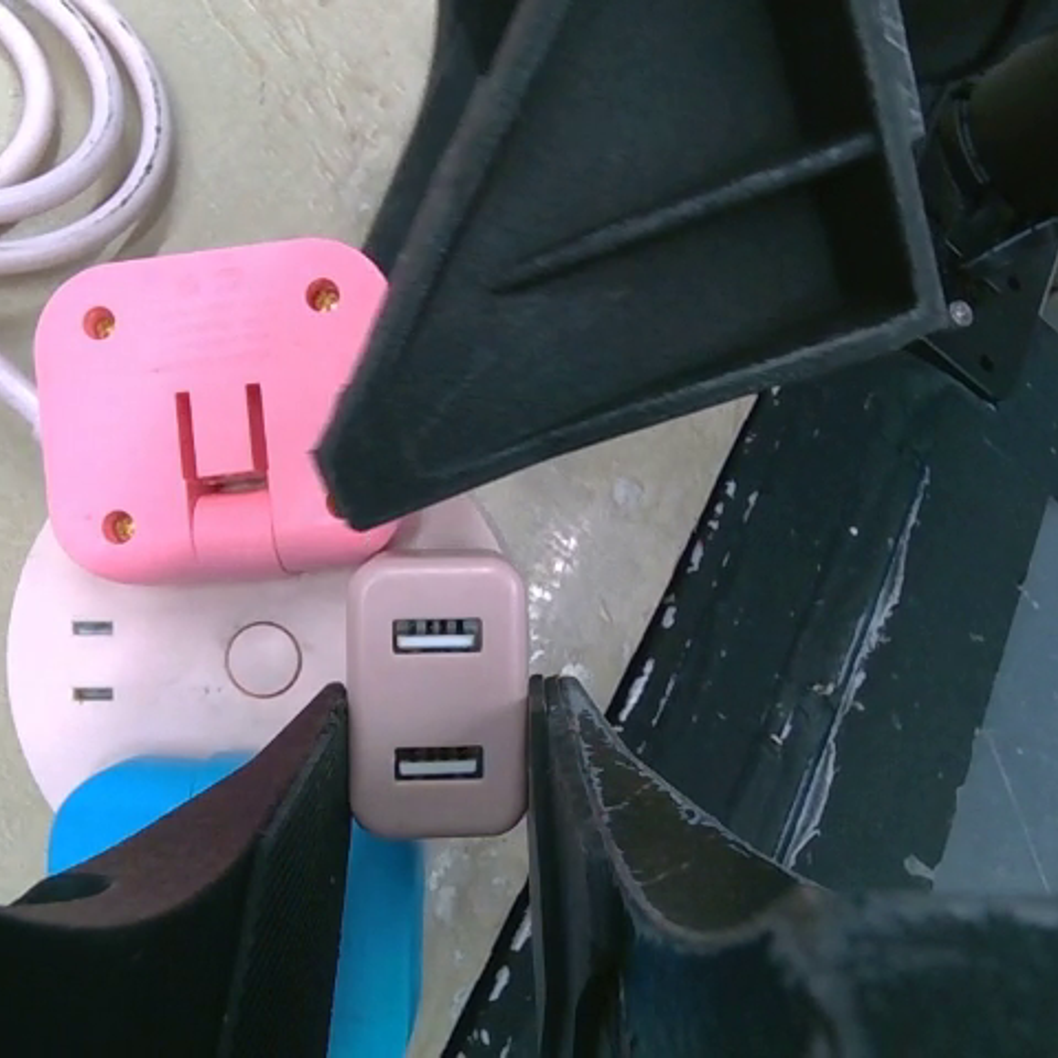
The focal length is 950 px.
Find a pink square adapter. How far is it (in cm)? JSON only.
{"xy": [199, 347], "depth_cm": 16.2}
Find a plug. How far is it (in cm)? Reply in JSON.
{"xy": [437, 605], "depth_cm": 13.2}
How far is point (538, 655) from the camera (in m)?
0.252
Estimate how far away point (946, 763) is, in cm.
28.9
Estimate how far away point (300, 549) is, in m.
0.162
